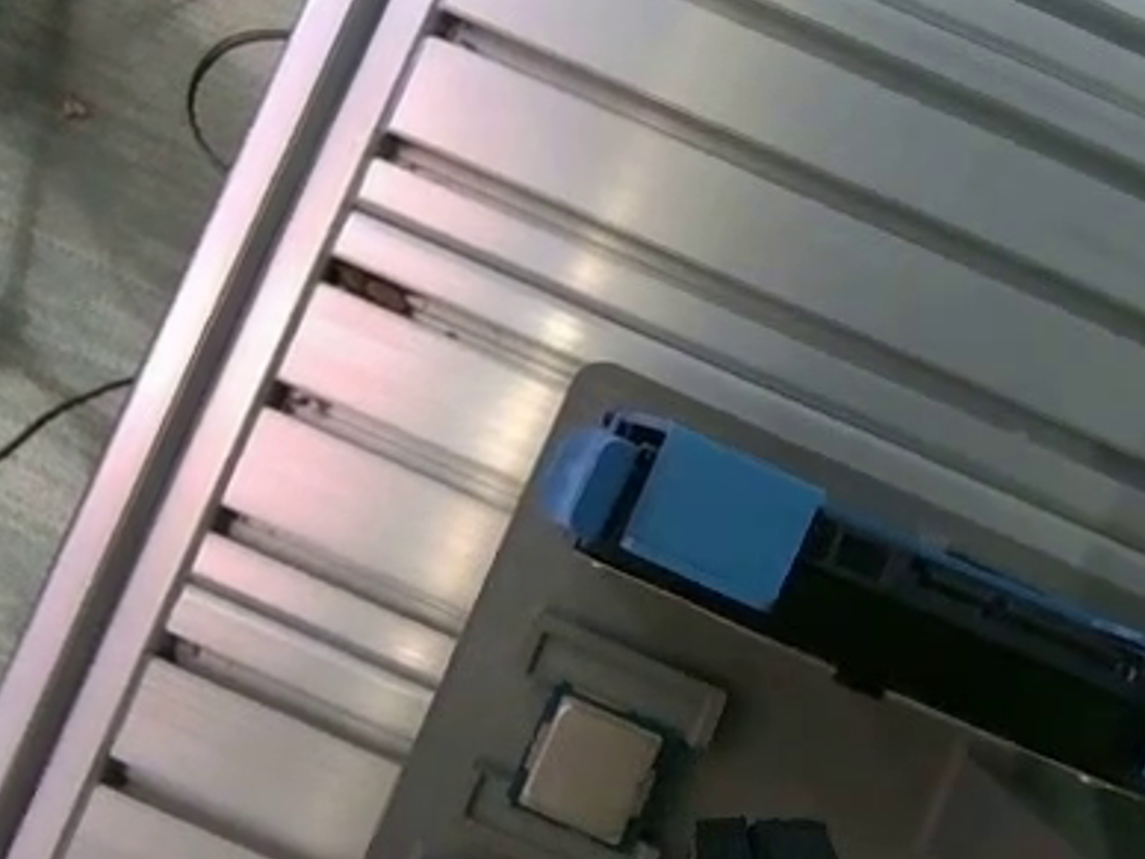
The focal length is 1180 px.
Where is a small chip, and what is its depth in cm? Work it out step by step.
Position in the image: (597, 757)
Opposite edges: (565, 826), (616, 712)
Size in the image = sqrt((616 - 565)^2 + (826 - 712)^2) = 125 px
True size ≈ 3.4 cm
Distance = focal length * true size / size in the image = 1180 * 3.4 / 125 = 32.1 cm
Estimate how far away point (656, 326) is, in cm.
34.4
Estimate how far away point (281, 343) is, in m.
0.34
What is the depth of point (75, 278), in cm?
118.2
